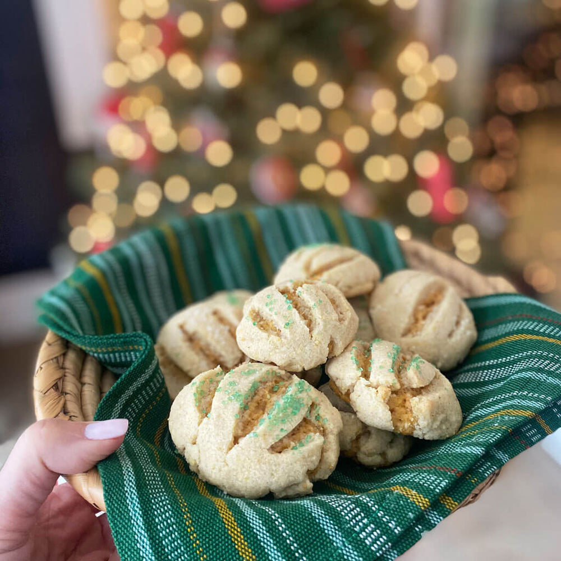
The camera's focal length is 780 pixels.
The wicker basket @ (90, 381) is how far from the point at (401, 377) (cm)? 13.5 cm
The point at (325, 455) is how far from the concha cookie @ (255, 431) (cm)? 3.0 cm
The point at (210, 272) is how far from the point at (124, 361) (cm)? 12.1 cm
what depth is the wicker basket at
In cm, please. 34.1 cm
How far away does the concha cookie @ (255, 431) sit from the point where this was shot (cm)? 29.7 cm
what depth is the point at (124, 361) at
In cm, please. 34.9 cm
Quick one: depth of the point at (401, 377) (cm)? 31.8 cm
